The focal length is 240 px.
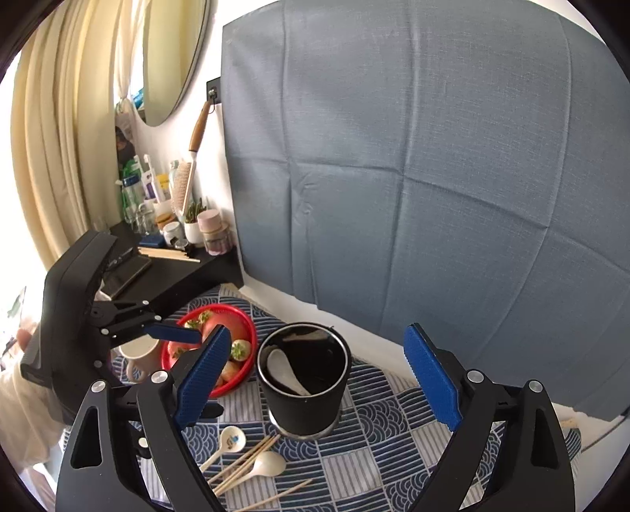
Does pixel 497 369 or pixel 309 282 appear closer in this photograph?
pixel 497 369

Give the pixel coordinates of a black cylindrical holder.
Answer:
(304, 388)

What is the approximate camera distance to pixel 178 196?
1.426ft

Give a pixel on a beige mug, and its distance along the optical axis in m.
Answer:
[136,357], 0.310 m

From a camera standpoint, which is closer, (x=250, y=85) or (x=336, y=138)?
(x=336, y=138)

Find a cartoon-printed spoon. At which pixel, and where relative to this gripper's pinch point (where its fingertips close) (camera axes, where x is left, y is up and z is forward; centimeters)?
(231,440), offset (12.7, -23.4, 14.9)

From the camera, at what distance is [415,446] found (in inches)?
10.56

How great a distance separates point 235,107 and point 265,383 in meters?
0.468

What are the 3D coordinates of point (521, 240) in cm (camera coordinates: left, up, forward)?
(-25.7, 2.7, 21.9)

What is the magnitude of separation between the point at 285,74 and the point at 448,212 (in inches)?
12.52

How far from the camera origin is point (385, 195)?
0.308 metres

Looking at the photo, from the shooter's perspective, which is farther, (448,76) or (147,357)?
(147,357)

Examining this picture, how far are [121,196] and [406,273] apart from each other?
42.12 inches

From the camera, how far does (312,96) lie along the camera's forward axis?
295 mm

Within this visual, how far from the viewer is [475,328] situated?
312mm

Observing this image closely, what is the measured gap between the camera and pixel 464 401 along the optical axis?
2.40 inches

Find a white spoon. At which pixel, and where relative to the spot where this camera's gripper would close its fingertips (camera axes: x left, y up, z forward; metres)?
(264, 467), offset (0.070, -0.247, 0.111)

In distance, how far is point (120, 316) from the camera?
16.8cm

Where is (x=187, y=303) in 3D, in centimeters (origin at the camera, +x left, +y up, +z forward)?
(29.6, -9.7, 50.5)

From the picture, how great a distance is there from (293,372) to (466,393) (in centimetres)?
27.0

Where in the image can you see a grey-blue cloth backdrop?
(413,177)

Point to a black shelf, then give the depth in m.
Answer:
(173,272), 0.513 m

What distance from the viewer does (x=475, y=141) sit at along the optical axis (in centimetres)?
20.8
